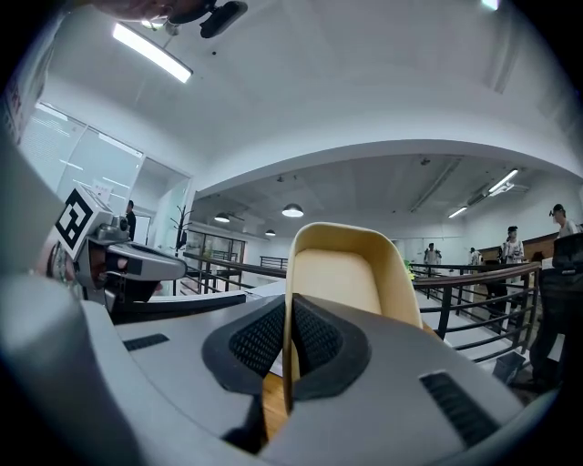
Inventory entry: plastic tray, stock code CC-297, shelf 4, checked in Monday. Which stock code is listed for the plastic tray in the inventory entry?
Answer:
CC-297
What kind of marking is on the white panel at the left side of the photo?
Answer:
A black-and-white square marker pattern
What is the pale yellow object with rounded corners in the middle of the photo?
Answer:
A tray or shallow container
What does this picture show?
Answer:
A gripper holds up a pale yellow tray in a white-walled indoor space with railings, ceiling lights and several people in the background.
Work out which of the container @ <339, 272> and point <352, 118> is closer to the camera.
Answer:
The container @ <339, 272>.
